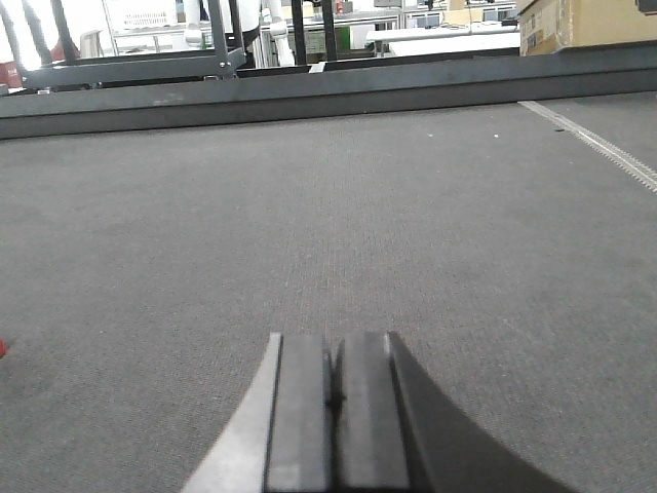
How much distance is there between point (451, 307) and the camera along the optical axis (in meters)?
0.366

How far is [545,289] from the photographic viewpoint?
377mm

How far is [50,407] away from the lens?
307 millimetres

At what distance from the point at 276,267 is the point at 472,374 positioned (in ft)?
0.650

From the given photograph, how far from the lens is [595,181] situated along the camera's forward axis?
21.82 inches

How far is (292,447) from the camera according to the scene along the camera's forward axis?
0.079 m

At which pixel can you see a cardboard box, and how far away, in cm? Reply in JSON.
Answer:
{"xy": [585, 23], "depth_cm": 84.2}

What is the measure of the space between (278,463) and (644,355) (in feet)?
0.998

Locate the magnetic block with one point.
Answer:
(3, 350)

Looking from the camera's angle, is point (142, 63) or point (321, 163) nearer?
point (321, 163)

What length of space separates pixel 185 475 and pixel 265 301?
0.512 ft

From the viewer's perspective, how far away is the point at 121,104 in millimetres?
945

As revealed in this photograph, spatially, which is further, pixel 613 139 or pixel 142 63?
pixel 142 63

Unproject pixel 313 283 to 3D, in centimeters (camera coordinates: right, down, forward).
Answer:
(-1.1, 4.4, 41.1)

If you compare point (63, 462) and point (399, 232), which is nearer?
point (63, 462)

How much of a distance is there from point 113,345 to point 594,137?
0.647m

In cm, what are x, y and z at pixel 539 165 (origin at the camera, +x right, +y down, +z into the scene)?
(25.7, -7.8, 61.5)

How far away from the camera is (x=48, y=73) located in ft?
5.226

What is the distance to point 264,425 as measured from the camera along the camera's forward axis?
0.084m
